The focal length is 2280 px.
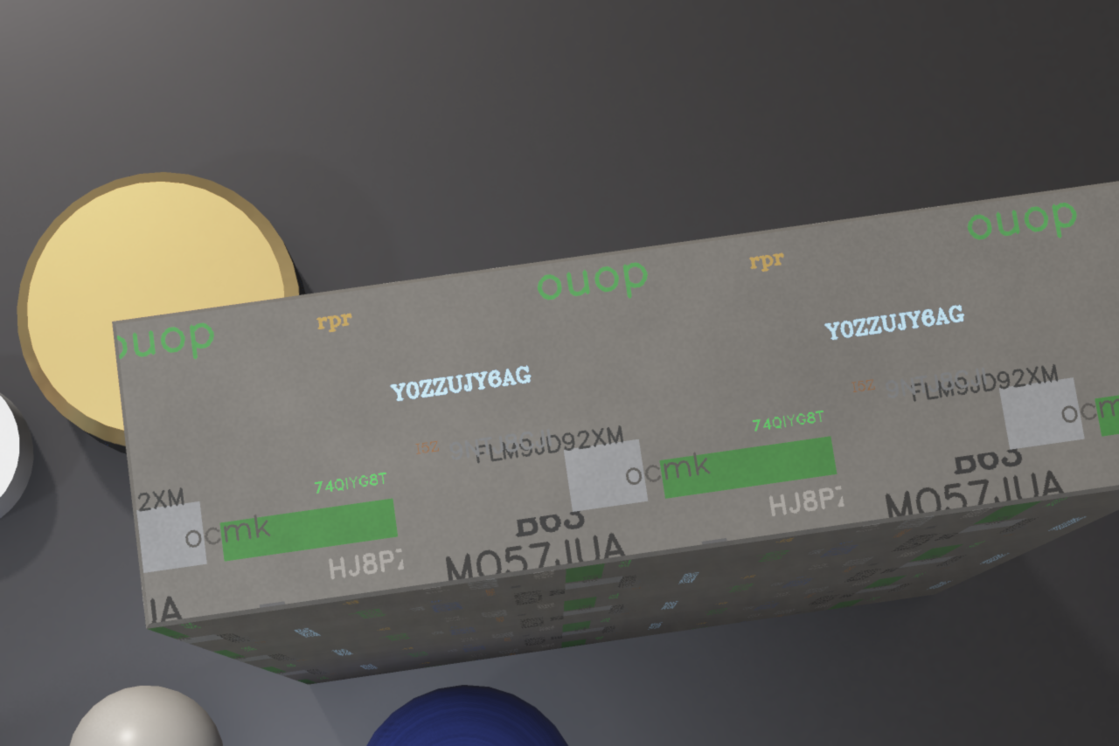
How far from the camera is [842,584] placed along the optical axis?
587 mm

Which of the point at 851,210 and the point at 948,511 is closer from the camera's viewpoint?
the point at 948,511

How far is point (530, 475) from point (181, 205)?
0.959ft

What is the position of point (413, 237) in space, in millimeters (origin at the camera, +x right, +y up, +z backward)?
(-46, 43, -720)

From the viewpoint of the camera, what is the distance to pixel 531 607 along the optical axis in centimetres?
50.7

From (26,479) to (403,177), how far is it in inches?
5.93

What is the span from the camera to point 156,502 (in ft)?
1.385

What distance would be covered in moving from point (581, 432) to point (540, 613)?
11.6 cm

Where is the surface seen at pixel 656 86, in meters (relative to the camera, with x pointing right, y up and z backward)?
(0.031, 0.092, -0.728)

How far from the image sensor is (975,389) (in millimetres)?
426

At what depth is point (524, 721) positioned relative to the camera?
64.2 centimetres

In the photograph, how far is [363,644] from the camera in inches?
21.56

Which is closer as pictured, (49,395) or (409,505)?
(409,505)

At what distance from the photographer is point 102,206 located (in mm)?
685

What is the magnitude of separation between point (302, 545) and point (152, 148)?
33.1 centimetres

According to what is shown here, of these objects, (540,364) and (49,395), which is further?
(49,395)

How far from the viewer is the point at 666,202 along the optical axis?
0.722m
